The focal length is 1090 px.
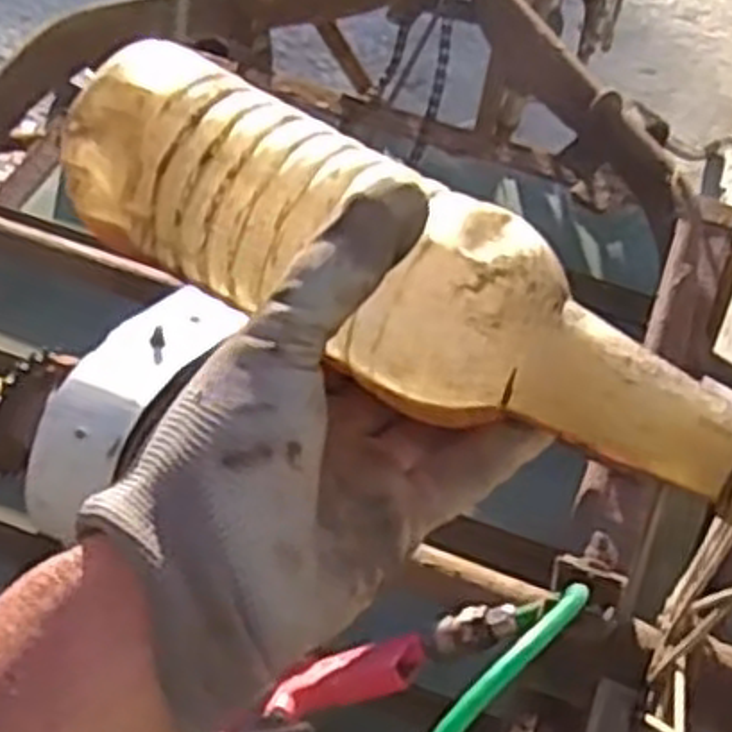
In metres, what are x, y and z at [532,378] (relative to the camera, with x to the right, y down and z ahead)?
(0.053, 0.004, 0.344)

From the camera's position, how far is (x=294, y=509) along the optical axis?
313mm

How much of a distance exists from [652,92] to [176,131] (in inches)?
73.04

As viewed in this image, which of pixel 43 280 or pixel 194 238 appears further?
pixel 43 280

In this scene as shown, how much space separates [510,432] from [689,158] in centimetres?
162.2

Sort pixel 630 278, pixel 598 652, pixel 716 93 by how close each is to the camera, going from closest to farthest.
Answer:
1. pixel 598 652
2. pixel 630 278
3. pixel 716 93

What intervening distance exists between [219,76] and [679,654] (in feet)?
1.103

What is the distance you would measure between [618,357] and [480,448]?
6.0cm

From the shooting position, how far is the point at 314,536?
32.0 cm

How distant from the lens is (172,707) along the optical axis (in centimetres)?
30.4

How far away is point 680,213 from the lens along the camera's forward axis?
762 mm

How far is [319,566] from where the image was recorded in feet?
1.045

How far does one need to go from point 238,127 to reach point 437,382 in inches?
4.57

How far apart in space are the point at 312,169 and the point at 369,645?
32.3cm

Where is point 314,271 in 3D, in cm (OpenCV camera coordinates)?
(-1.5, -2.9, 33.0)

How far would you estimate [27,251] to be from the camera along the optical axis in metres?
0.968

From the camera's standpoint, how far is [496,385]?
34.5cm

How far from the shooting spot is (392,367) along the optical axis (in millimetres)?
350

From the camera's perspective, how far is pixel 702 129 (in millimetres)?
1976

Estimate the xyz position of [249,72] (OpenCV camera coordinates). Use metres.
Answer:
(-0.108, -0.275, 1.022)

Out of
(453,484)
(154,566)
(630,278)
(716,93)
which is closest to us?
(154,566)

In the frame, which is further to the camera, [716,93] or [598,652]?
[716,93]

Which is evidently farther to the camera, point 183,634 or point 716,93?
point 716,93
